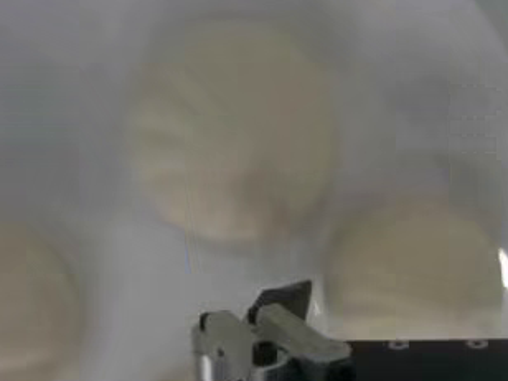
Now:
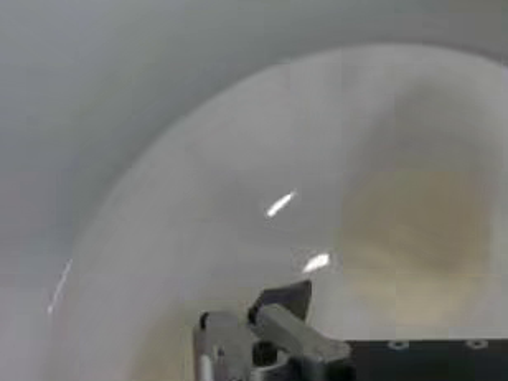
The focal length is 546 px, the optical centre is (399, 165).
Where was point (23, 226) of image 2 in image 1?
out of view
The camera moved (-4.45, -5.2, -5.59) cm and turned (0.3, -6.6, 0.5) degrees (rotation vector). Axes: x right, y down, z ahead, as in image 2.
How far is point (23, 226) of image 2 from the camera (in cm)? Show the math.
Same point in image 1: out of view, so can't triangulate
Depth ≈ 23.1 cm
